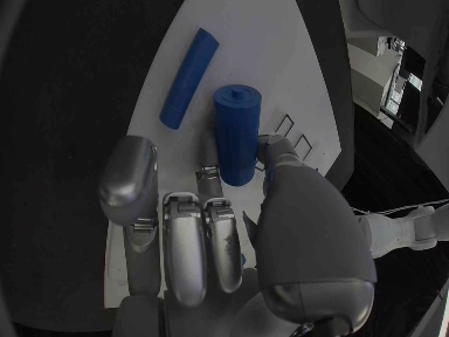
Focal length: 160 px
Work out how far the white rectangular task board near (248, 4) is from the camera's viewpoint. Reply in plain English. -> The depth is 8.2 centimetres.
Work out how far the slimmer blue rod near (188, 76) is from the camera's viewpoint. Reply in plain English. -> The depth is 7.7 centimetres.
Please estimate the real-world length of the slimmer blue rod near (188, 76), taking its longest visible dimension. Reply in plain English. -> It's 5.0 centimetres long.
